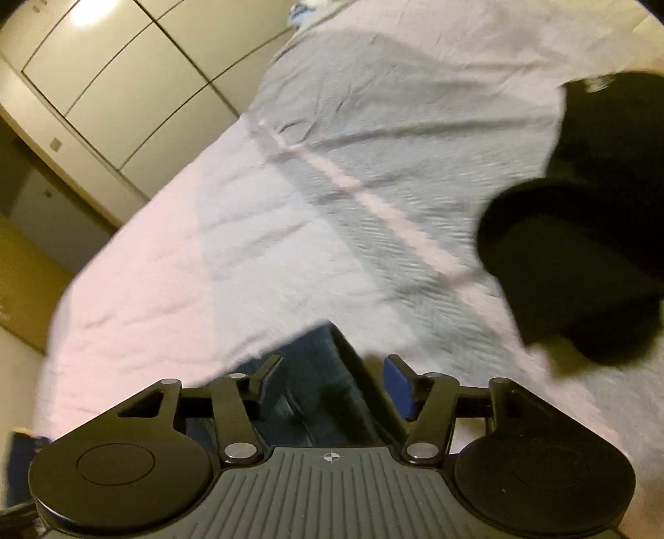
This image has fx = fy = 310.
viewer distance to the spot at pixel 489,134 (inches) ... 12.4
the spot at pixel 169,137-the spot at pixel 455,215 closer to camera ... spot at pixel 455,215
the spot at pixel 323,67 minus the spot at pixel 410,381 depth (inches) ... 17.2
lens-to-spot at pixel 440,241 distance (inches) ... 11.0
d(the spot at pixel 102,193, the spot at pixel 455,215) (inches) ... 80.1
